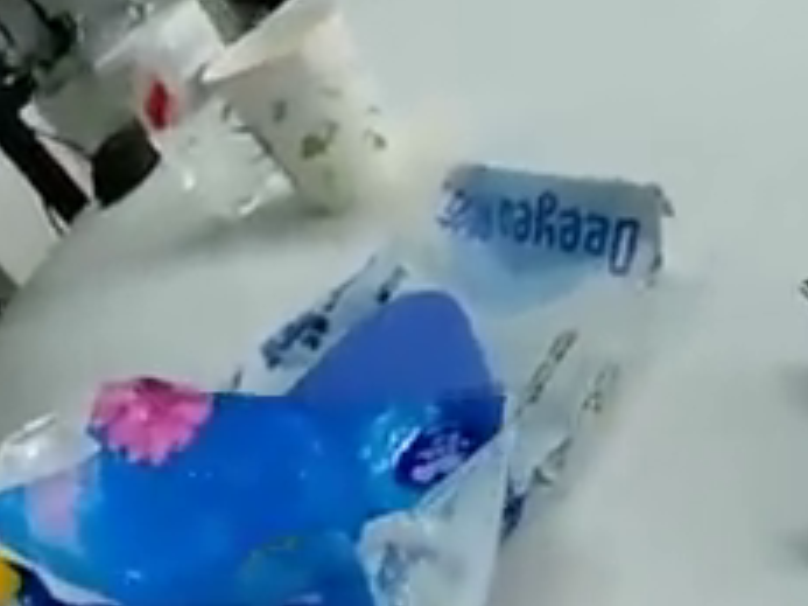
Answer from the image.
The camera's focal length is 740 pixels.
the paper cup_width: 5.1 cm
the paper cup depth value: 28.0 cm
